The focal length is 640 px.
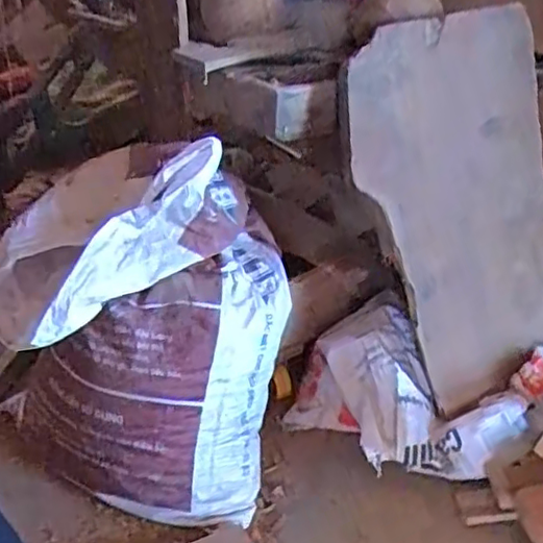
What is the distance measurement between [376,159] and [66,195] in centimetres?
43.6

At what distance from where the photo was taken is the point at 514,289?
0.90 m

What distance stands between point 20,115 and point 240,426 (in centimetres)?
96.7

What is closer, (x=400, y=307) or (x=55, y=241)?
(x=55, y=241)

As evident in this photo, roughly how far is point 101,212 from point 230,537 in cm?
46.1

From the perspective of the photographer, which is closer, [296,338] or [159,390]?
[159,390]

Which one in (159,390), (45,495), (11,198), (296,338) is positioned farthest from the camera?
(11,198)

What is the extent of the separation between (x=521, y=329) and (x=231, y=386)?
1.385ft

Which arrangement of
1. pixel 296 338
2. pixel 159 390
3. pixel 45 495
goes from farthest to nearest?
pixel 296 338 → pixel 45 495 → pixel 159 390

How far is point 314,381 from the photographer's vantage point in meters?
1.00

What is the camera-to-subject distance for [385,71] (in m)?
0.78

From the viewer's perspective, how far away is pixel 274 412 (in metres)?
1.04

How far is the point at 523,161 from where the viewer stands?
871 mm

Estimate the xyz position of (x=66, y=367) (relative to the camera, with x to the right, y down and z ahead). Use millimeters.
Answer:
(-262, 123, 814)

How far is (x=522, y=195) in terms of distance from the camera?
2.886 feet

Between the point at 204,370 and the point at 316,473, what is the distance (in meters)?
0.25

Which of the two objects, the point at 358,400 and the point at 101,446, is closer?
the point at 101,446

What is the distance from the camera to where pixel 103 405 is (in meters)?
0.81

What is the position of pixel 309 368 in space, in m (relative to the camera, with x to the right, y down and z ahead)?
(0.061, 0.158, 1.029)

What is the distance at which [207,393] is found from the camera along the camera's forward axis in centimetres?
81.3

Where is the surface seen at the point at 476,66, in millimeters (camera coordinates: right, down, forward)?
(264, -264, 815)

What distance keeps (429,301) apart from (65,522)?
588mm

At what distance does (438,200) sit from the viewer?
854 millimetres
